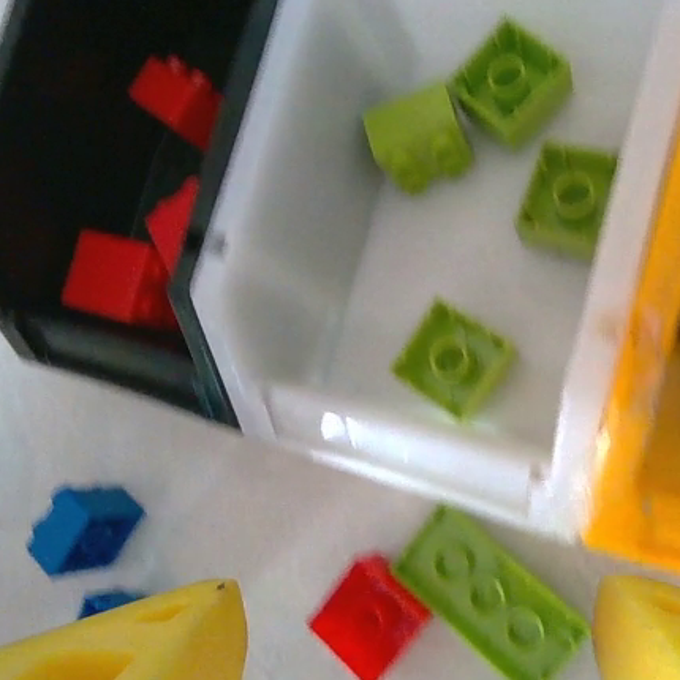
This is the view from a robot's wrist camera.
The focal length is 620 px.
Fingers open to 69 mm. Is the long green brick @ (454, 570) too wide for them? Return a boolean.
false

Should the long green brick @ (454, 570) be moved right or left so that it lands in the horizontal middle of the photo?
left

